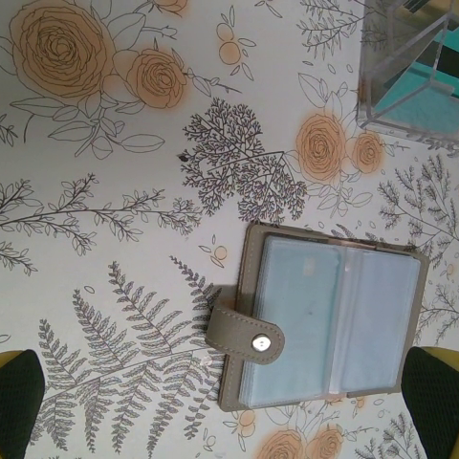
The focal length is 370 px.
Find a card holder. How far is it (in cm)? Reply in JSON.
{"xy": [331, 303], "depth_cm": 22.7}
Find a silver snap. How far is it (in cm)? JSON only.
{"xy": [261, 343], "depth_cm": 18.6}
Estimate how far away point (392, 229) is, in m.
0.264
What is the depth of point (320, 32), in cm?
21.6
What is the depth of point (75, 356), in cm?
16.5
